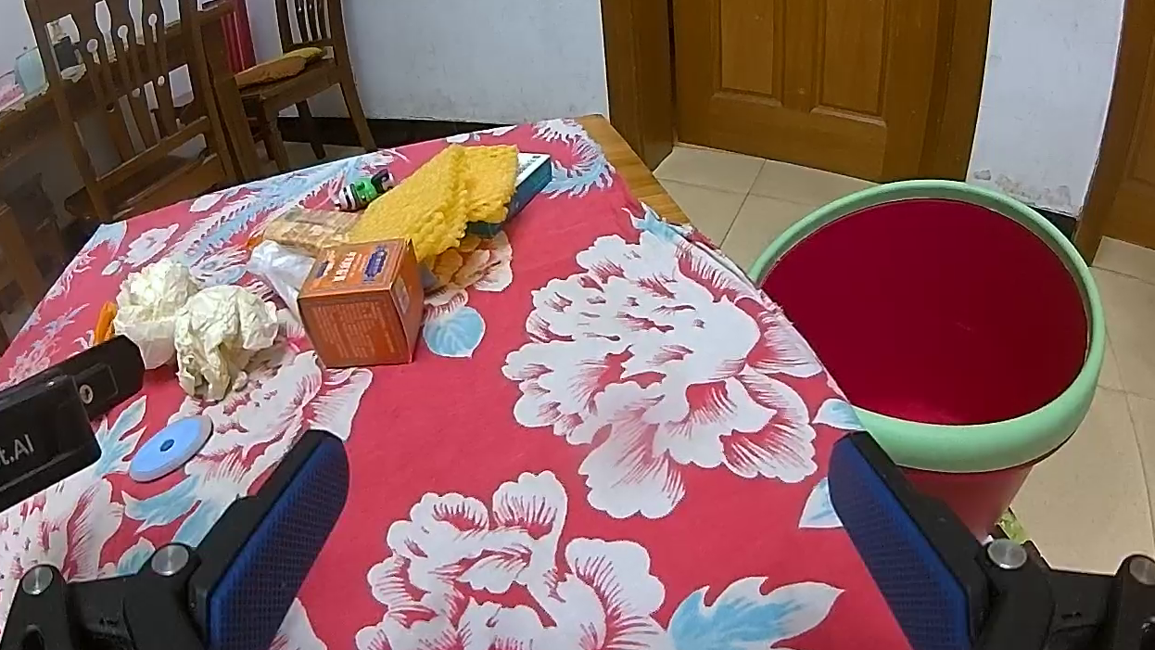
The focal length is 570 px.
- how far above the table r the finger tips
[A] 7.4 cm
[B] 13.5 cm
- A
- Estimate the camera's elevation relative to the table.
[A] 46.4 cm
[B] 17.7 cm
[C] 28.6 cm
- B
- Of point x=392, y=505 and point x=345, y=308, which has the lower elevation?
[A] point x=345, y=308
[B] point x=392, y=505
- B
